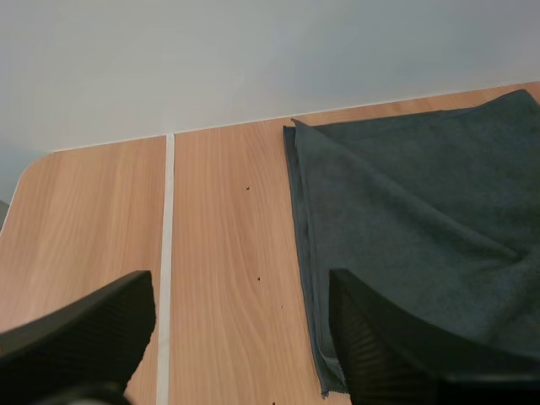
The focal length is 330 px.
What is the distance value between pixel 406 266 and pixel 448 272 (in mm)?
44

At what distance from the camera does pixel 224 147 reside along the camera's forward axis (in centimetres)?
46.2

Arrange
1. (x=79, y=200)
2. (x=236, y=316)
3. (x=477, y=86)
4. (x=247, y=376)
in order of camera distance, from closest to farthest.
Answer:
(x=247, y=376) < (x=236, y=316) < (x=79, y=200) < (x=477, y=86)

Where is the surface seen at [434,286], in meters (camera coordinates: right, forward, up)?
(0.167, 0.342, -0.090)

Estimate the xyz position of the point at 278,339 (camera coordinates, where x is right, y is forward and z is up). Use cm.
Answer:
(0.3, 32.8, -14.0)

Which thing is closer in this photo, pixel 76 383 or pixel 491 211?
pixel 76 383

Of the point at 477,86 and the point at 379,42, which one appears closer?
the point at 379,42

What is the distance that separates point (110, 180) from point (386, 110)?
403 mm

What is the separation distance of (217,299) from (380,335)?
0.997 feet

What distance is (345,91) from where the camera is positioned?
0.46 meters

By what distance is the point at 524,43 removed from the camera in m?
0.43

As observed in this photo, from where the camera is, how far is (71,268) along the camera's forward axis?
38.3cm

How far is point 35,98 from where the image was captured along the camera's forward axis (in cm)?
40.1

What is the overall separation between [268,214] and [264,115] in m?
0.16

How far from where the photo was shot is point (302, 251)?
0.37m

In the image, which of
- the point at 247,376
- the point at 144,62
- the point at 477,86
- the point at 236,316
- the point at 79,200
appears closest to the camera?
the point at 247,376

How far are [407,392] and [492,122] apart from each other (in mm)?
498

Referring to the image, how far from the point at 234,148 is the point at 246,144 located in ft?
0.06

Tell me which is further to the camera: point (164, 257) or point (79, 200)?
point (79, 200)

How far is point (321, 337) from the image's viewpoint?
324 mm

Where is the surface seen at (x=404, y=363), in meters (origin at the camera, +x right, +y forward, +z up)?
(0.024, 0.061, -0.031)

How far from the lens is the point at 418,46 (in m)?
0.41

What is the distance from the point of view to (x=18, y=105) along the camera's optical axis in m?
0.41
